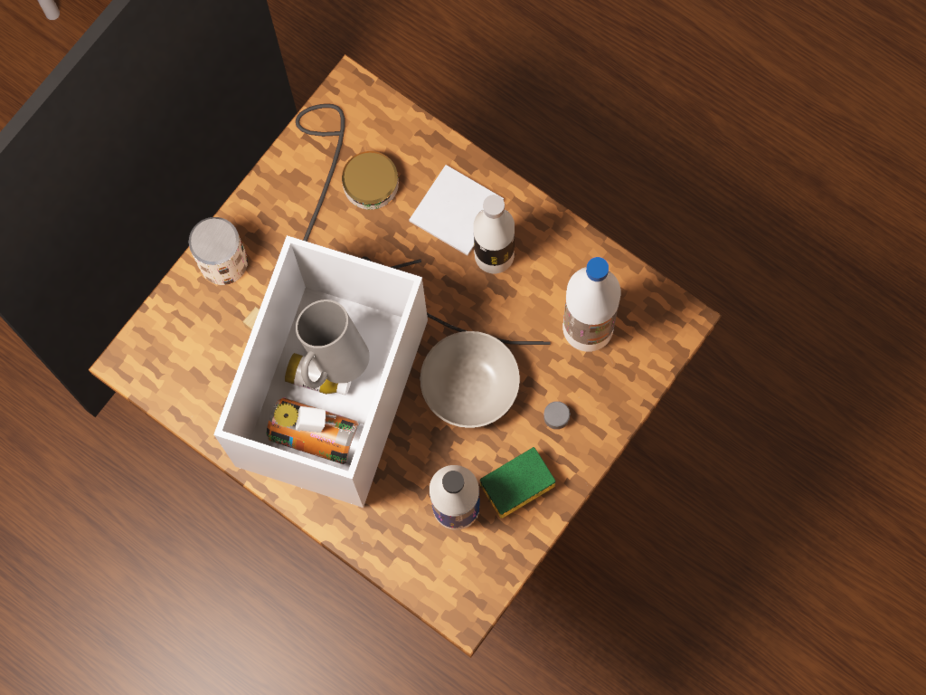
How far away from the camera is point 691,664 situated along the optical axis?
11.538 ft

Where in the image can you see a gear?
(289, 412)

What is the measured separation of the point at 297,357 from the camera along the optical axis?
287.5 cm

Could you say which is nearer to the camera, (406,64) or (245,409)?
(245,409)

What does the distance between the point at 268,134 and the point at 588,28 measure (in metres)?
0.724

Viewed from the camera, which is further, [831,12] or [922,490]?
[831,12]

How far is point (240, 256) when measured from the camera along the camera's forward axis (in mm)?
2888

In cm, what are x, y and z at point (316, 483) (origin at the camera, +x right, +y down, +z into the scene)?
(-20.9, 19.4, 278.5)

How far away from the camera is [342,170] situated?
2995 mm

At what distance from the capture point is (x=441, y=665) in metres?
3.525

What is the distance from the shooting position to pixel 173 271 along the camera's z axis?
295.9 centimetres

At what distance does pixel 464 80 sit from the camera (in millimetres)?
3816

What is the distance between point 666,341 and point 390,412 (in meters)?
0.432

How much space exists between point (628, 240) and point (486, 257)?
0.896 metres

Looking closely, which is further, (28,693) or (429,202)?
(28,693)

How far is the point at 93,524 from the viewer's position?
3.604 m

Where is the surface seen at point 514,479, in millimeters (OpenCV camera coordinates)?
(74, 191, 2828)

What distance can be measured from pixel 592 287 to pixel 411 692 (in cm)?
113.0
